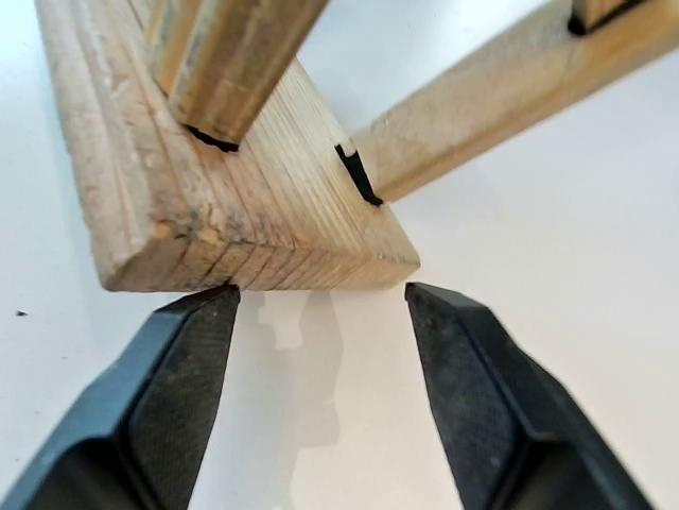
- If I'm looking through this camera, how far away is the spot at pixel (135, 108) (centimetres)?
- 7.7 centimetres
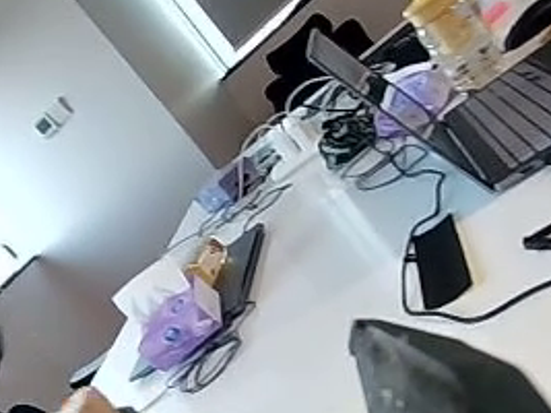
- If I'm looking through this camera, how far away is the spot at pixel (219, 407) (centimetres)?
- 69.4 centimetres
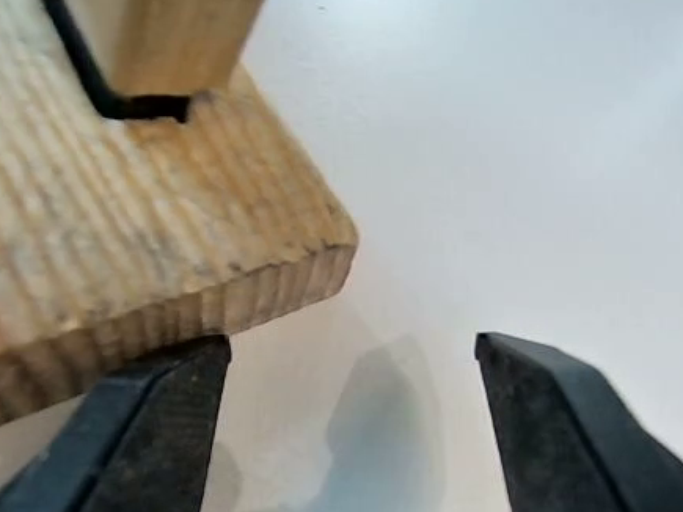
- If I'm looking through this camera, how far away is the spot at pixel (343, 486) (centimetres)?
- 9.6 centimetres
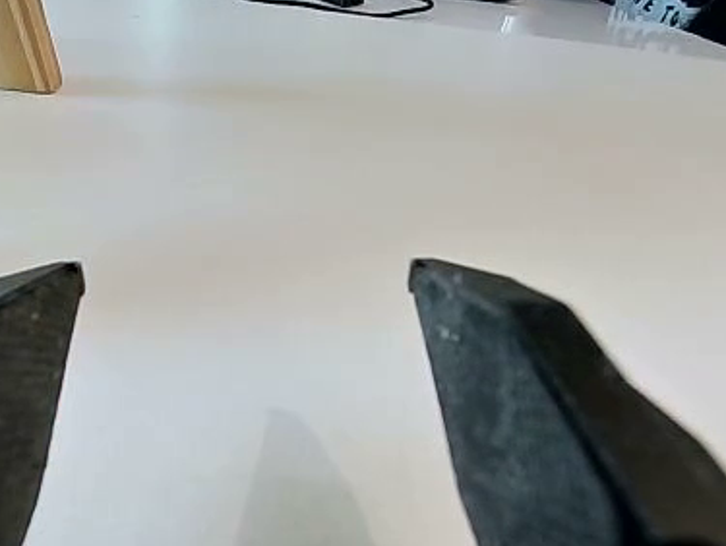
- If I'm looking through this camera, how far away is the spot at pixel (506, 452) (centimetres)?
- 7.3 centimetres
